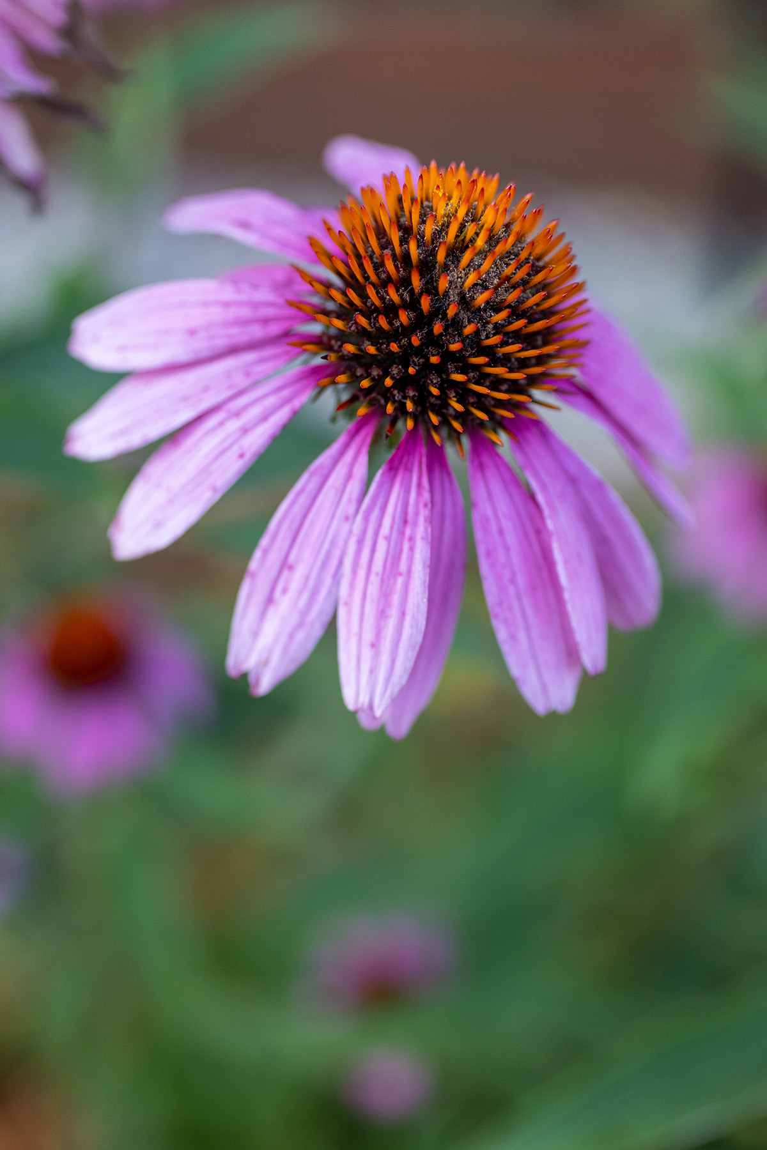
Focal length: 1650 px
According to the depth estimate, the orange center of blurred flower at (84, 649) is 0.373m from the camera.
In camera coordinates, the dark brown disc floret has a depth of 0.207m.
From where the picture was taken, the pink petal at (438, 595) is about 0.204m away.
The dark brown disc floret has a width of 0.035m.
